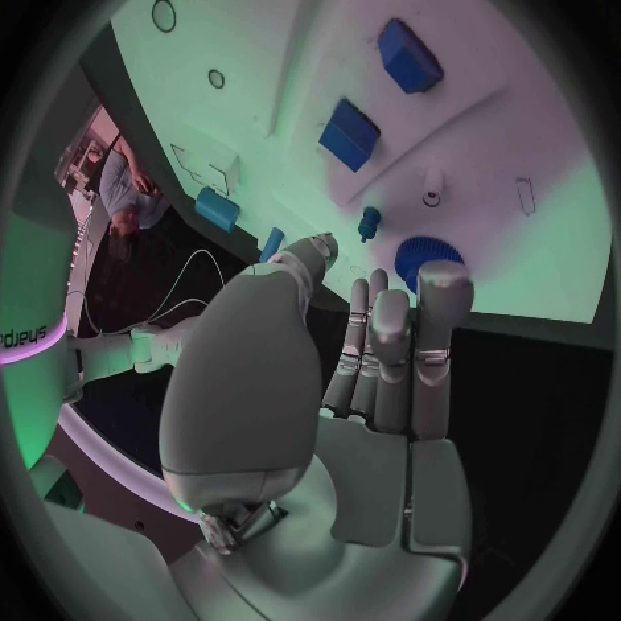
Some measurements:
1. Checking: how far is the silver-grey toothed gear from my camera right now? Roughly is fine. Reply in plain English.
No silver-grey toothed gear in view, so I can't say.
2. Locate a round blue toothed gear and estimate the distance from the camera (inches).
(418, 258), 5 inches
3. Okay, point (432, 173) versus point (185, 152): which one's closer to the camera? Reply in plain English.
From the camera's viewpoint, the closer of point (432, 173) and point (185, 152) is point (432, 173).
